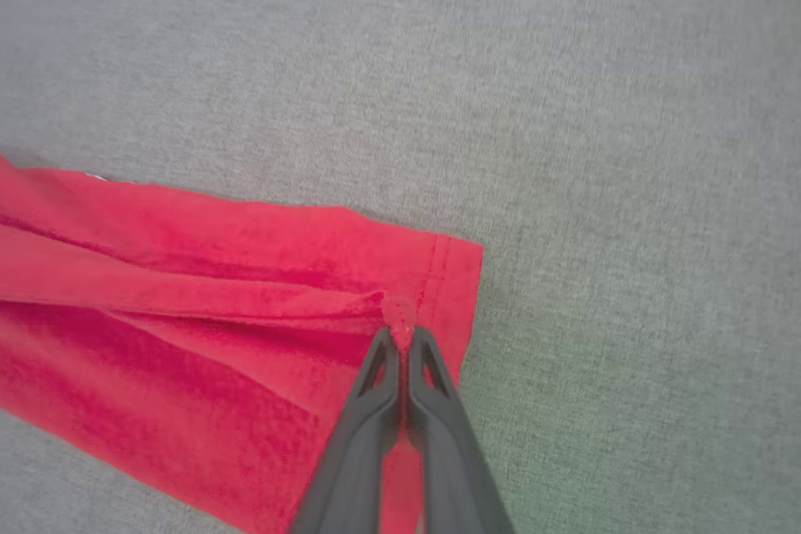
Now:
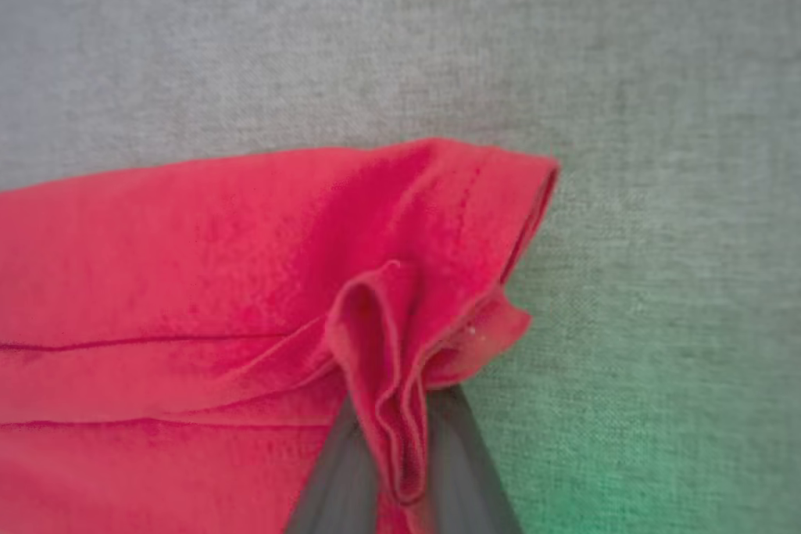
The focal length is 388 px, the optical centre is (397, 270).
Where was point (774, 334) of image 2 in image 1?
[573, 380]
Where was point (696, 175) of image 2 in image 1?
[549, 283]
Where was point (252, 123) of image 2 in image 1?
[310, 187]
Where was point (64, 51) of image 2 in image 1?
[194, 100]
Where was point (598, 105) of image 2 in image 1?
[507, 233]
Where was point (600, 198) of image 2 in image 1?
[497, 283]
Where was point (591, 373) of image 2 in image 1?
[470, 380]
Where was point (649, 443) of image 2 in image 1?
[494, 429]
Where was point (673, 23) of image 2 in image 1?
[556, 201]
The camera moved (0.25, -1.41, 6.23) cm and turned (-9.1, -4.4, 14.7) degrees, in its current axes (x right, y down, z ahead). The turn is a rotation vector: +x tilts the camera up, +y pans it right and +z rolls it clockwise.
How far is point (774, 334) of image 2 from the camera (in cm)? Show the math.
Same point in image 1: (573, 380)
Lens distortion: too large to triangulate
Depth by eye ≈ 7.8 cm
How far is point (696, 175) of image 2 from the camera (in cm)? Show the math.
Same point in image 1: (549, 283)
Lens distortion: small
With the camera's turn undone = (549, 283) rotated by (9.1, 4.4, -14.7) degrees = (577, 176)
Shift in x = 577 − 696 = -119 px
Pixels from centre = 577 − 397 = 180 px
Depth = (focal length × move right − pixels from centre × move ahead) ÷ shift = (388 × 0.25 − 180 × 6.23) ÷ (-119) = (97 − 1121.4) ÷ (-119) = -1024.4 ÷ (-119) = 8.6 cm
